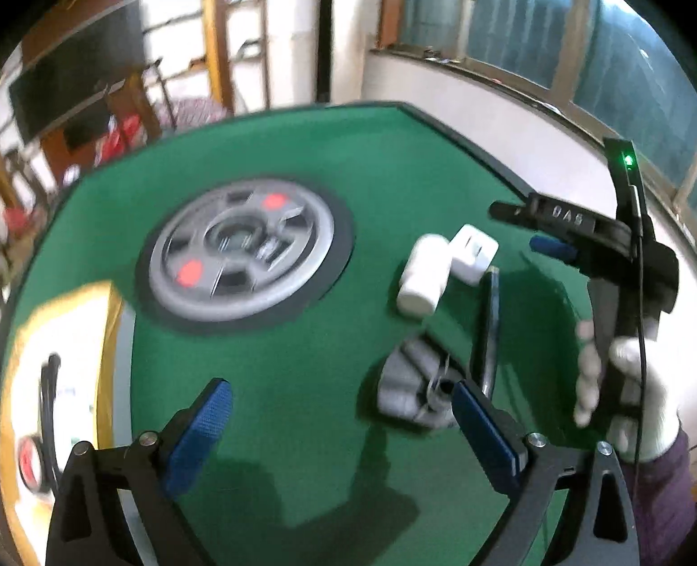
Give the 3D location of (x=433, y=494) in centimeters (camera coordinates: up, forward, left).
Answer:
(-13.3, 13.2, -5.6)

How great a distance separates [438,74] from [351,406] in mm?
1613

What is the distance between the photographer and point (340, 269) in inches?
9.49

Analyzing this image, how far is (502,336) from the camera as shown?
8.27 inches

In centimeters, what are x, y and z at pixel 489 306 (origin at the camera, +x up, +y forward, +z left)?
(-1.8, 20.6, -11.6)

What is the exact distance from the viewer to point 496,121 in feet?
3.127

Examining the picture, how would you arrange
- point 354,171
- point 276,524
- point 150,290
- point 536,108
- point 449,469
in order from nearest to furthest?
point 276,524
point 449,469
point 150,290
point 354,171
point 536,108

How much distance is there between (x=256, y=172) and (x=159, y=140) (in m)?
0.367

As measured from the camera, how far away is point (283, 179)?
1.085ft

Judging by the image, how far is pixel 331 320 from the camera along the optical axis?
0.687ft

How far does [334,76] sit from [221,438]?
194.5 centimetres

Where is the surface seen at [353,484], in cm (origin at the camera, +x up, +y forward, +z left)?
(-12.2, 13.6, -0.4)

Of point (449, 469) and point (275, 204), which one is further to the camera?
point (275, 204)

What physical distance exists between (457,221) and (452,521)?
11.69 inches

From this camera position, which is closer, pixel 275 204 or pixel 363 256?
pixel 363 256

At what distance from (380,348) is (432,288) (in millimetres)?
58

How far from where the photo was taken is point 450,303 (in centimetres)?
22.5

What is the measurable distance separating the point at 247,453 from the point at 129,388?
0.366 feet

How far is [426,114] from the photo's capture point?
22.18 inches

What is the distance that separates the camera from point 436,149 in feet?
1.427

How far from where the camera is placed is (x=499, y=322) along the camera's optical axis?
7.82 inches

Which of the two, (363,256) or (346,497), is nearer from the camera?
(346,497)

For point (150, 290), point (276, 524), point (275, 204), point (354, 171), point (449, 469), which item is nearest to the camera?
point (276, 524)
